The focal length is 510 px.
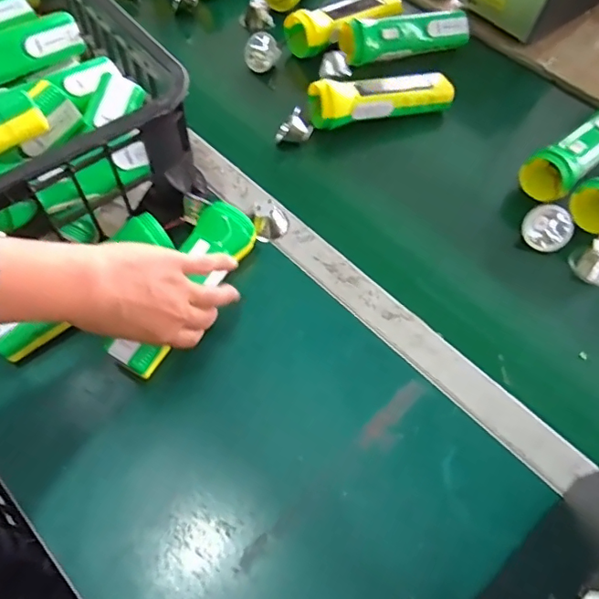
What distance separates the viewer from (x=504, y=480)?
15.14 inches

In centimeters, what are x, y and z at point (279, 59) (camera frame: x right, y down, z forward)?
(-2.6, -31.2, 66.6)

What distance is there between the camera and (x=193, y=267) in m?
0.380

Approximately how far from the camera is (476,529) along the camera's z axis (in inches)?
14.48

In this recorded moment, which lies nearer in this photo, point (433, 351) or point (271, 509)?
point (271, 509)

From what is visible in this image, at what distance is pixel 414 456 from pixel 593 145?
0.408 meters

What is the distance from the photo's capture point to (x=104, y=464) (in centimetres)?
39.8

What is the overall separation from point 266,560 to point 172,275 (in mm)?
212

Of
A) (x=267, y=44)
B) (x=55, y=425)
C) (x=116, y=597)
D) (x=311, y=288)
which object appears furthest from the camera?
(x=267, y=44)

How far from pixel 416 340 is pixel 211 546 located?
23.3 centimetres

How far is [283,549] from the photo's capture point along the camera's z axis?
365mm

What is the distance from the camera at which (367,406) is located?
41.6 cm

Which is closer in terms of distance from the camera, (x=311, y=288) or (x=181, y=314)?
(x=181, y=314)

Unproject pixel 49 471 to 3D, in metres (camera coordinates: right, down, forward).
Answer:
(-0.190, 0.131, 0.389)

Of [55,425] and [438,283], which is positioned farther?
[438,283]

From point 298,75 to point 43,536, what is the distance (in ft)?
1.920

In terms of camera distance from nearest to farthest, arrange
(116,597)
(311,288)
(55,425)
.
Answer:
(116,597) < (55,425) < (311,288)

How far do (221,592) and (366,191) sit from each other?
0.470 m

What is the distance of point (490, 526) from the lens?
1.208 ft

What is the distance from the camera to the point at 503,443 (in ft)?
1.307

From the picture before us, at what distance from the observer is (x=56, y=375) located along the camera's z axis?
1.400 ft

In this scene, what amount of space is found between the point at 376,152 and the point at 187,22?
13.22 inches

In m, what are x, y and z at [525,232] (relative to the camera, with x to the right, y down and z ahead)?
(0.227, -0.067, 0.514)
